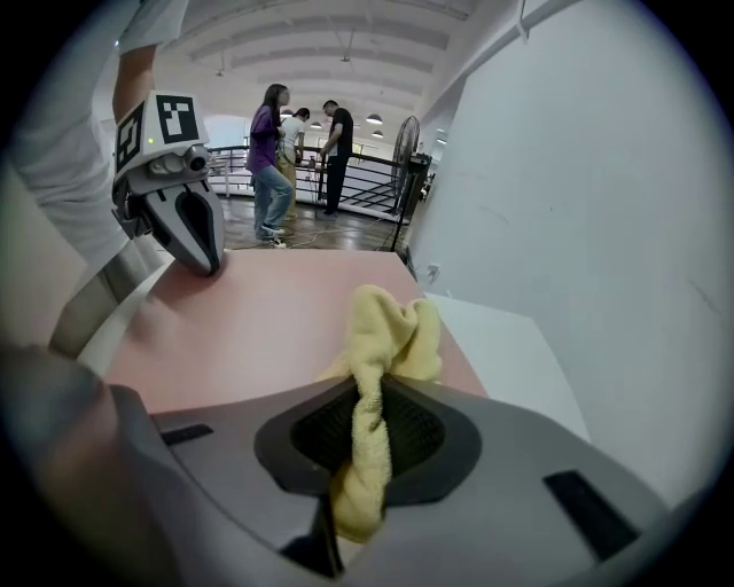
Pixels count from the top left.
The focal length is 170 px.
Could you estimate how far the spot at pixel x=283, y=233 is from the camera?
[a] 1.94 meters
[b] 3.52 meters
[a] 1.94 meters
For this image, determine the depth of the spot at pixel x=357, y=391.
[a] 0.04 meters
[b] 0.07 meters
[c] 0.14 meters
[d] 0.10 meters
[d] 0.10 meters
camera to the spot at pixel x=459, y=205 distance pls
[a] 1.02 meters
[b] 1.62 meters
[a] 1.02 meters
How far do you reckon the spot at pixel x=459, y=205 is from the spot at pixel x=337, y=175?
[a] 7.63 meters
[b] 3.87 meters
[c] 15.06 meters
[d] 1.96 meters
[d] 1.96 meters
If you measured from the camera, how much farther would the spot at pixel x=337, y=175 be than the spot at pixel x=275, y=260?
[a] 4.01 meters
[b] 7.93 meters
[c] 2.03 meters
[c] 2.03 meters
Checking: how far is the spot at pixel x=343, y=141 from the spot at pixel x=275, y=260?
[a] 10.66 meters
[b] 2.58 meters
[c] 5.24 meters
[b] 2.58 meters
